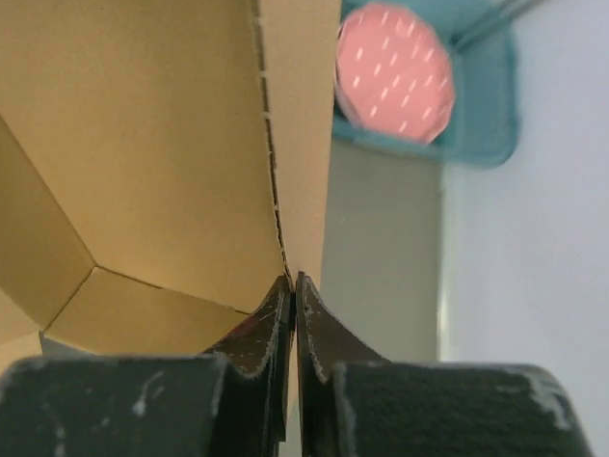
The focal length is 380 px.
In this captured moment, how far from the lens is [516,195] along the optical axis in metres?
0.528

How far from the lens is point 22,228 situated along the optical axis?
0.766 ft

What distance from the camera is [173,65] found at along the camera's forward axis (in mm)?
151

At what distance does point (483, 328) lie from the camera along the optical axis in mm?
547

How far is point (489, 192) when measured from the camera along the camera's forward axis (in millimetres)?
568

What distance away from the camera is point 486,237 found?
56.1 cm

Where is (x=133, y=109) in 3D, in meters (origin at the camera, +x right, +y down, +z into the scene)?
(-0.079, -0.055, 0.174)

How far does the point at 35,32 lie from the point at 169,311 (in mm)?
191

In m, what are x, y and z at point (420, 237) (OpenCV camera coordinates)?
(0.168, 0.013, 0.547)

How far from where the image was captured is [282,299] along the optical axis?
11.5 cm

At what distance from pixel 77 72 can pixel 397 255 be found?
439 mm

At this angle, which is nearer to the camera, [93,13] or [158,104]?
[93,13]

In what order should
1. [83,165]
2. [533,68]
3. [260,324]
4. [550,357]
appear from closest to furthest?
1. [260,324]
2. [83,165]
3. [550,357]
4. [533,68]

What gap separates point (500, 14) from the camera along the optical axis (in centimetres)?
56.1

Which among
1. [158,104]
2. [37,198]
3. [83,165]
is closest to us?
[158,104]

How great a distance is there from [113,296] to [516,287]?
19.27 inches

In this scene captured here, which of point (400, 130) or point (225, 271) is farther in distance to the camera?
point (400, 130)

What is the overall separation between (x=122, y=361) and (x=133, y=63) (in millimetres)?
157

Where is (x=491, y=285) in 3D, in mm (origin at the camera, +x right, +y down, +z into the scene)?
(271, 83, 543)

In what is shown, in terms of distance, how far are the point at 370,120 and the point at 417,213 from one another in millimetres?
153

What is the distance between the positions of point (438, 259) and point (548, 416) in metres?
0.557

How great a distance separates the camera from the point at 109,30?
0.490 feet

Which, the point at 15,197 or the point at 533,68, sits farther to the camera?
the point at 533,68
